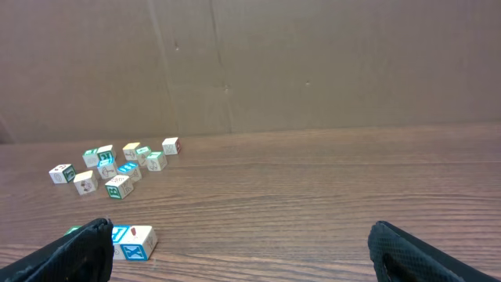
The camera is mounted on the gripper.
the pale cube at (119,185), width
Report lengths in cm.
4.5 centimeters.

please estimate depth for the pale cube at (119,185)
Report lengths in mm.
440 millimeters.

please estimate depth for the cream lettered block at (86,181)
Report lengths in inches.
18.6 inches.

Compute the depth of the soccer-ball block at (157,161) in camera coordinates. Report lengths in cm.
51.8 centimeters.

